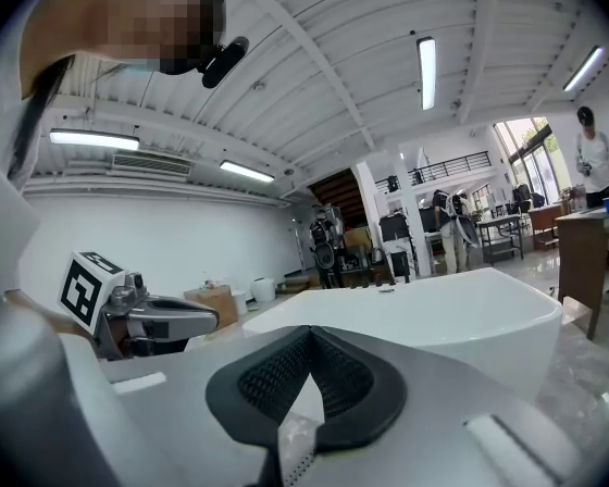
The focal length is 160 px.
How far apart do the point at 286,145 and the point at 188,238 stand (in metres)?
2.451

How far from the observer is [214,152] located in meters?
2.268

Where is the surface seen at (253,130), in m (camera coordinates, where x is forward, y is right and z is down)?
(2.065, -0.749, -1.631)

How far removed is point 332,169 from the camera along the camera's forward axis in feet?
10.817

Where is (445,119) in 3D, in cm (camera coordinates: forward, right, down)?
(196.3, 256.2, -229.6)

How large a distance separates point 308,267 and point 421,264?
3412mm

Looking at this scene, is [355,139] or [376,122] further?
[355,139]

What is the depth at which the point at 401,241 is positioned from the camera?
2.420 meters

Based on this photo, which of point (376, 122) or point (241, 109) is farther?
point (376, 122)

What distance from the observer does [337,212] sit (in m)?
3.891

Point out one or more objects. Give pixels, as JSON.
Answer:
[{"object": "dotted mat", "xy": [296, 470]}]

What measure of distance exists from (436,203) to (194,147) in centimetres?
368.8

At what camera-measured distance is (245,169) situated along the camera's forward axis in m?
2.444

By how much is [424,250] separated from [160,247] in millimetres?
4563

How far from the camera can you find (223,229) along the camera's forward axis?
11.002ft

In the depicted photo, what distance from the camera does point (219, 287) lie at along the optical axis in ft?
7.955

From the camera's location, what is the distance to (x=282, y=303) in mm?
1184

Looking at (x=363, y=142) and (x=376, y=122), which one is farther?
(x=363, y=142)
